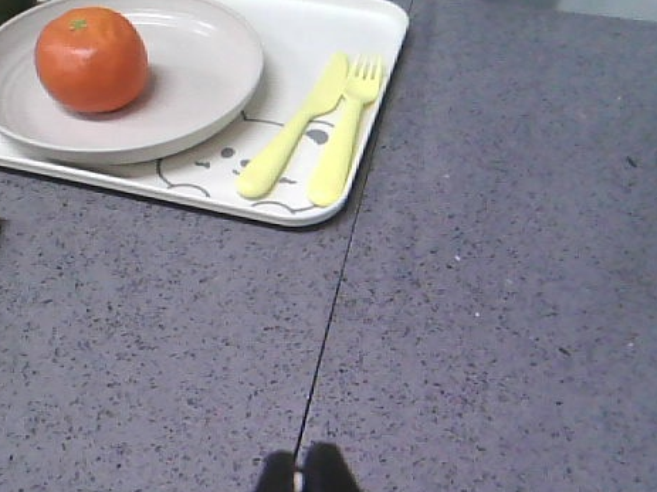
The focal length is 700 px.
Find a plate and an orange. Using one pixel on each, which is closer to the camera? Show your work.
Plate: pixel (206, 56), depth ≈ 53.6 cm
Orange: pixel (90, 50), depth ≈ 44.0 cm
Compare the depths: 44.0 < 53.6
Answer: orange
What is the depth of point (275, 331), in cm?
37.5
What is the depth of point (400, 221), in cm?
43.0
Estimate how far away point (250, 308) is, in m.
0.385
